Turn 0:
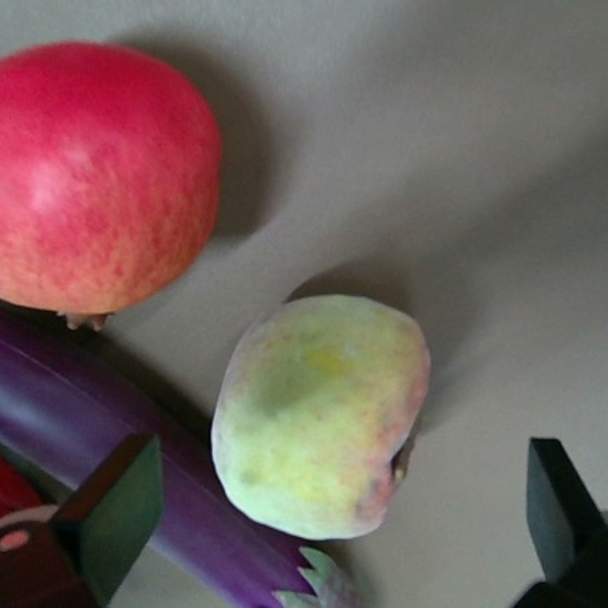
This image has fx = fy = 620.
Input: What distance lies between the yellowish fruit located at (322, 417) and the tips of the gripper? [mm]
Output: Distance is 19 millimeters.
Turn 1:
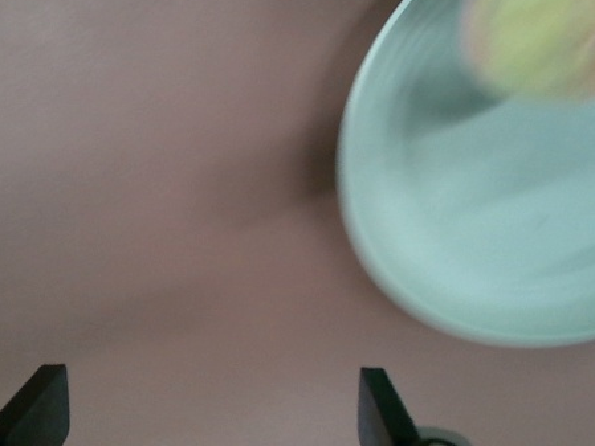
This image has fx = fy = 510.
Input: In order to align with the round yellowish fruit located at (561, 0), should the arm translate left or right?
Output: Going by the photo, right.
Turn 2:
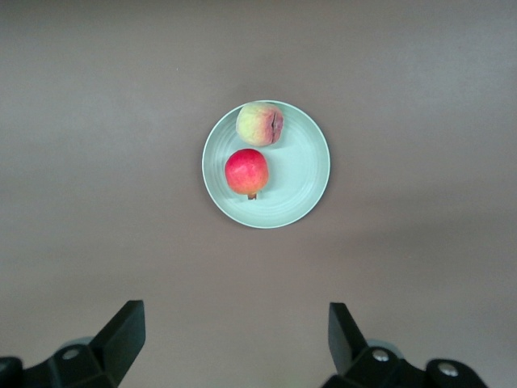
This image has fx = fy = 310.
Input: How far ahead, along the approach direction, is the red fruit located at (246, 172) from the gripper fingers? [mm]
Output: 342 millimeters more.
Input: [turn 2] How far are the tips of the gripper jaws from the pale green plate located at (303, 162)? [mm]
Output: 432 millimeters in a straight line.
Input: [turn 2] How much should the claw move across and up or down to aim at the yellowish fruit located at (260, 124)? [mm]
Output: Go 14 millimeters right and 132 millimeters up.
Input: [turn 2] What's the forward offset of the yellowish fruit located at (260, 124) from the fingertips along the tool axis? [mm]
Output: Around 343 millimeters to go.
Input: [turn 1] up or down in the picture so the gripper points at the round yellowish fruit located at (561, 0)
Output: Up, in its own frame.
